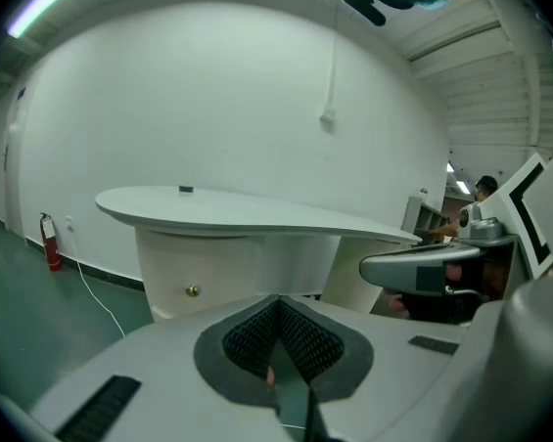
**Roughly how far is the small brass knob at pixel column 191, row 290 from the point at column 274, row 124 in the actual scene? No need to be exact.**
The actual distance between the small brass knob at pixel column 191, row 290 and the point at column 274, row 124 is close to 84 centimetres.

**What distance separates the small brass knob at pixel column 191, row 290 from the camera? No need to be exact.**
As far as I can tell, the small brass knob at pixel column 191, row 290 is 26 centimetres from the camera.

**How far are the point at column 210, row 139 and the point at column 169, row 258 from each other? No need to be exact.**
The actual distance between the point at column 210, row 139 and the point at column 169, row 258 is close to 68 centimetres.

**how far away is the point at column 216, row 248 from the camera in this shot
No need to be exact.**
The depth at the point at column 216, row 248 is 28 centimetres.

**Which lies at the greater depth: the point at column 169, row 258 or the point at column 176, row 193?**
Comparing the point at column 169, row 258 with the point at column 176, row 193, the object at greater depth is the point at column 176, row 193.

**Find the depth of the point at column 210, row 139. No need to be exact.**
The distance from the camera to the point at column 210, row 139 is 68 centimetres.

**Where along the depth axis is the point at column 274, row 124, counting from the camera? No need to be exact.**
The z-distance from the camera to the point at column 274, row 124 is 73 centimetres.

